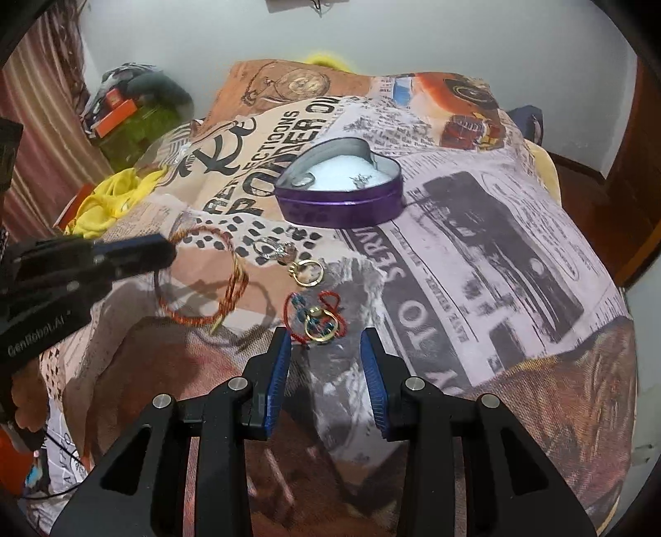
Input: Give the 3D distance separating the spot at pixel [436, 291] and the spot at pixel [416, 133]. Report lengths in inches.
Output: approx. 9.5 inches
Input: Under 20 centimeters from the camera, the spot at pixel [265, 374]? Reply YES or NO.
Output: YES
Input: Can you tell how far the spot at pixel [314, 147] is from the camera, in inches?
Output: approx. 8.8 inches
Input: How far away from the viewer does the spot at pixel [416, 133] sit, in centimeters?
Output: approx. 27.6 centimeters
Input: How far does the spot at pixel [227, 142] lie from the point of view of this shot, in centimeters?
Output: approx. 30.5 centimeters
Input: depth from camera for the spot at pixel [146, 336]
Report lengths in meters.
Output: approx. 0.136 meters
